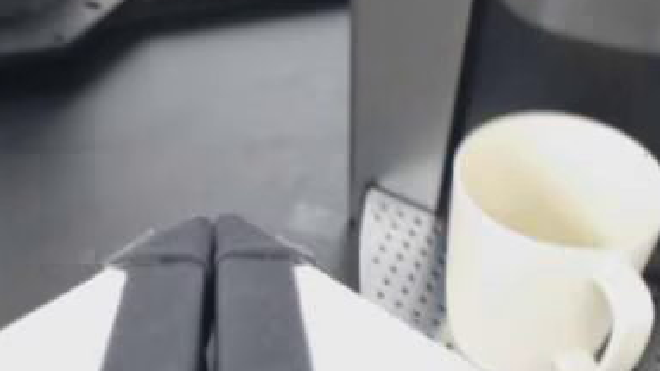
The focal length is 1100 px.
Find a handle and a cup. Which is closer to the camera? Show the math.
Handle: at (617, 280), depth ≈ 39.1 cm
Cup: at (560, 201), depth ≈ 46.3 cm
Depths: 39.1 < 46.3
Closer: handle
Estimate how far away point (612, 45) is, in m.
0.349
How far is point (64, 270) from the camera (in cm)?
55.3
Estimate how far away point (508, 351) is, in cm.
44.7
